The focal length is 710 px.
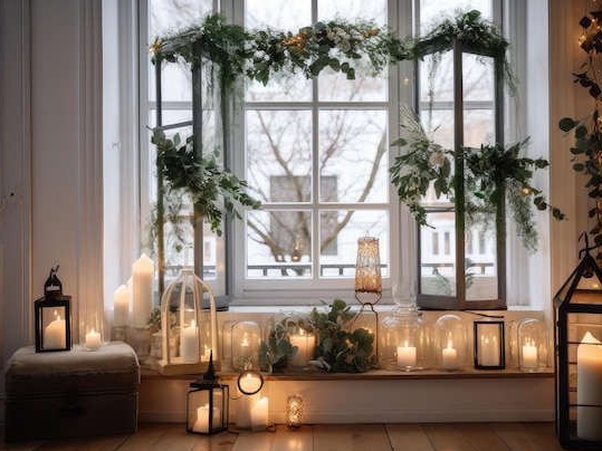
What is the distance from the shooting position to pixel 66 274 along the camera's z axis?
3.22 meters

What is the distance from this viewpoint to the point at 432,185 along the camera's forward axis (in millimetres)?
3362

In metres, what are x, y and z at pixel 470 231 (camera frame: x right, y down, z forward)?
(0.79, 0.03, 3.29)

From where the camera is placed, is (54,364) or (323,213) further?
(323,213)

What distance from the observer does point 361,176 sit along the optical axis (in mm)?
3674

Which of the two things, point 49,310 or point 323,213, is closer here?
point 49,310

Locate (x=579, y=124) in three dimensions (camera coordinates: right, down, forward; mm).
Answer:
(1245, -452, 3163)

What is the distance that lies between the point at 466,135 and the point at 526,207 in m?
0.43

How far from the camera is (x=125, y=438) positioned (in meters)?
2.95

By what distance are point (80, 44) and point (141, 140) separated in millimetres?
594

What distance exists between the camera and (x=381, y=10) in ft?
12.0

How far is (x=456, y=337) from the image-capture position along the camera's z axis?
127 inches

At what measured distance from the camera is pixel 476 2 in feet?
11.9

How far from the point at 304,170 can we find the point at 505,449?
65.7 inches

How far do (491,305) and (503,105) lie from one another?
3.07 feet

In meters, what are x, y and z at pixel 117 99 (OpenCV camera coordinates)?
(-0.88, -0.61, 3.47)

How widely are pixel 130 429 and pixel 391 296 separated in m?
1.40

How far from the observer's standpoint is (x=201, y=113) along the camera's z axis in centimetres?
333

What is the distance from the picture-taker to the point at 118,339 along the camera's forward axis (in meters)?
3.27

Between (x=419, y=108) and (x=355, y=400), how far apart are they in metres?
1.40
